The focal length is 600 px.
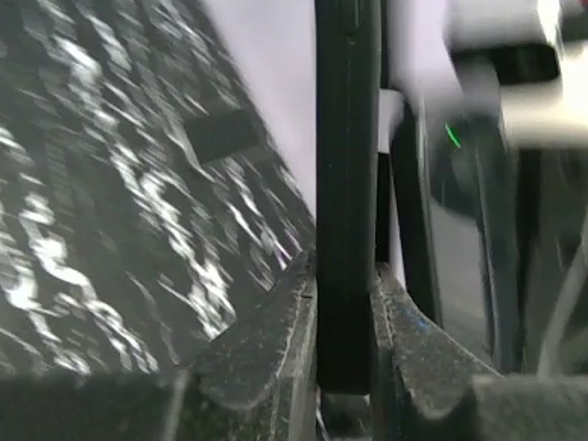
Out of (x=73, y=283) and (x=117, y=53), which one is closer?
(x=73, y=283)

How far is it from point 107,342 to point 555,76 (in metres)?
0.424

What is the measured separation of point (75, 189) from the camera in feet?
1.777

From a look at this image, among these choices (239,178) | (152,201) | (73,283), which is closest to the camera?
(73,283)

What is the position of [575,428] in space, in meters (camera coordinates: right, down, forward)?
(0.015, 0.011, 0.031)

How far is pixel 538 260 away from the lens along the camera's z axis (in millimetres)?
210

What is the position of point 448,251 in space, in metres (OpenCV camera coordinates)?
(0.061, 0.012, 0.228)

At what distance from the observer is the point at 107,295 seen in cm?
53.4

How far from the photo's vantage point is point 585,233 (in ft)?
0.678

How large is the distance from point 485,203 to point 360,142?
5.24 inches

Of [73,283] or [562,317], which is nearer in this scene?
[562,317]

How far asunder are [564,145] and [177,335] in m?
0.446

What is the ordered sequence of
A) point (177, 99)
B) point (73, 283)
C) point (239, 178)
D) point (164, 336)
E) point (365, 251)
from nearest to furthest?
point (365, 251)
point (73, 283)
point (164, 336)
point (177, 99)
point (239, 178)

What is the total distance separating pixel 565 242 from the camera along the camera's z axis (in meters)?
0.207

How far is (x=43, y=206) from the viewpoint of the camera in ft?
1.677

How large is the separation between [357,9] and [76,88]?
0.528 meters

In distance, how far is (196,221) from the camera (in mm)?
655

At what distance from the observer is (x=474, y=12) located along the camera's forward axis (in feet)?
0.722

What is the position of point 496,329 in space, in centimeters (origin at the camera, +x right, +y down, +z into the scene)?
(7.2, 3.9, 20.8)

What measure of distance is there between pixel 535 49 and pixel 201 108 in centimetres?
55.2

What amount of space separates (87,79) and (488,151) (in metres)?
0.466

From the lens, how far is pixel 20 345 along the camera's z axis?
45.8 cm

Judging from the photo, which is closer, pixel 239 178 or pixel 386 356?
pixel 386 356
